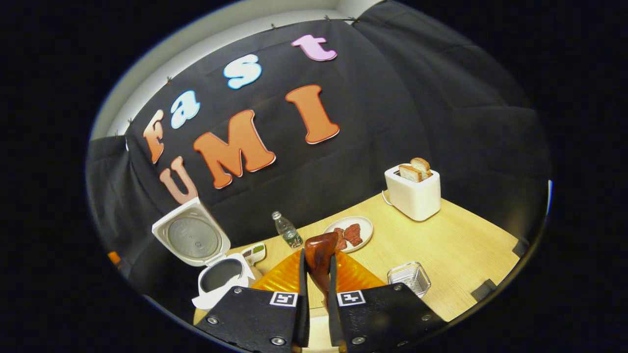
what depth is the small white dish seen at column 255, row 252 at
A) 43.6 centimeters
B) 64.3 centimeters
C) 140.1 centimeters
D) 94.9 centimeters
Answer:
B
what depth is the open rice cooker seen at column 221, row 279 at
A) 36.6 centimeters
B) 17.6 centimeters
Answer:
A
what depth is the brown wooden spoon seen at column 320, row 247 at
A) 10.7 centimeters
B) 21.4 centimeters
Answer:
A
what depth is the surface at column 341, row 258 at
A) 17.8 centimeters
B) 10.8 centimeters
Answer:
B
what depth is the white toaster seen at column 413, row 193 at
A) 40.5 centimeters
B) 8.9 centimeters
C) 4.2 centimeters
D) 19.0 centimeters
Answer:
A
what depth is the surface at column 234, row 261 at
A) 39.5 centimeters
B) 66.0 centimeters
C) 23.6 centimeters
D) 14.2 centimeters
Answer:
A
